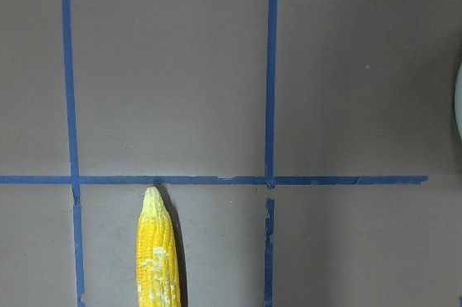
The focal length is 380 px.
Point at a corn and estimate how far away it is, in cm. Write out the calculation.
Location: (158, 268)
Opposite edges: (136, 266), (176, 264)
Span in the image = sqrt((176 - 136)**2 + (266 - 264)**2) = 40 px
True span ~ 4.4 cm
Distance from the camera = focal length * true span / span in the image = 380 * 4.4 / 40 = 41.8 cm
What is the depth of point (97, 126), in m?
0.42
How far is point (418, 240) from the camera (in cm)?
42.8
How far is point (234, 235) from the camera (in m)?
0.44
